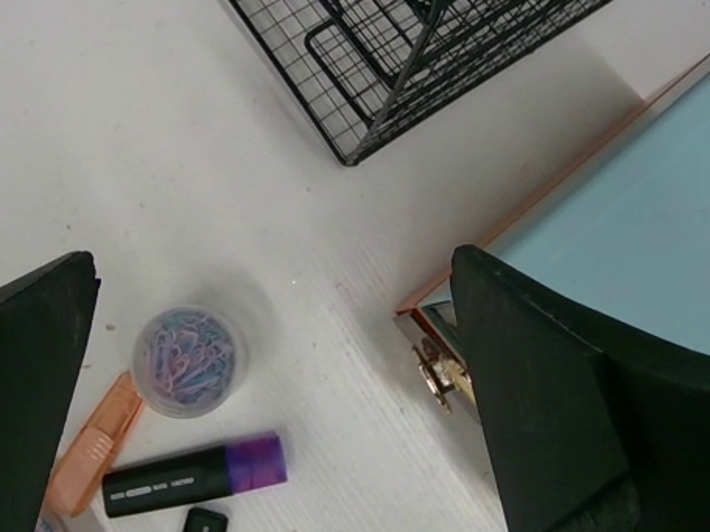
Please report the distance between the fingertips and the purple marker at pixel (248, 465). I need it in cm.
24.4 centimetres
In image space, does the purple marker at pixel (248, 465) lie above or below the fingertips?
below
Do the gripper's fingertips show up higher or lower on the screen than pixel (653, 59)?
lower
